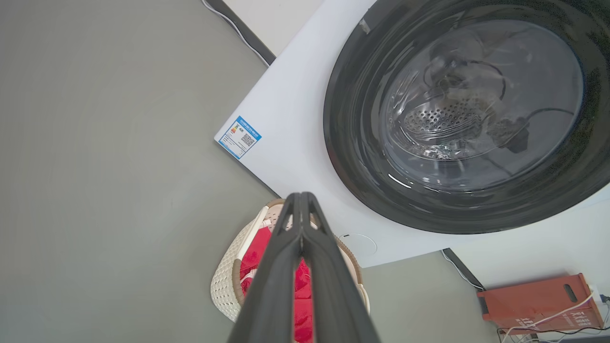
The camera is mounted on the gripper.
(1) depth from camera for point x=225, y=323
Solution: 17 inches
